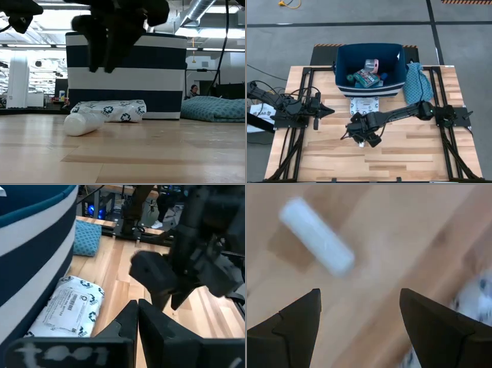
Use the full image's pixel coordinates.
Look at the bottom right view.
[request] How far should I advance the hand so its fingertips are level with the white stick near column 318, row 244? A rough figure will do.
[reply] 0.07 meters.
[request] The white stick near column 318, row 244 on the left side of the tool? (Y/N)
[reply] Y.
